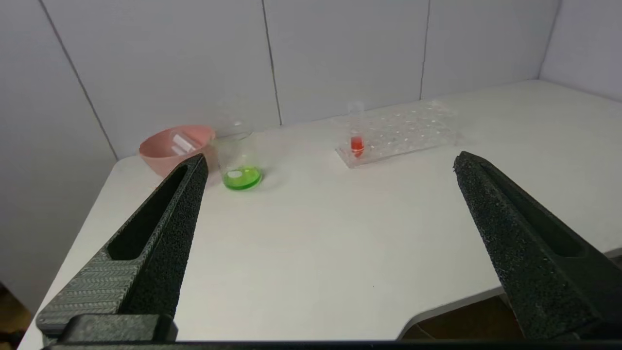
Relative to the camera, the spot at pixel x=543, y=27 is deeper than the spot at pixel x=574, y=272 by 0.771m.
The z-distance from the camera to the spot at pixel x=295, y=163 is 0.642m.
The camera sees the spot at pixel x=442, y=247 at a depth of 0.431m.
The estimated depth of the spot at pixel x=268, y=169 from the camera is 0.630m.
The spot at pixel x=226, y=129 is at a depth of 0.781m.
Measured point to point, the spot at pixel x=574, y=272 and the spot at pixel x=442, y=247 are 0.391m apart.
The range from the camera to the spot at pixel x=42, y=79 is 0.613m.
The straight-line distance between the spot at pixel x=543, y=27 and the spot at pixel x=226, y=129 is 0.888m.
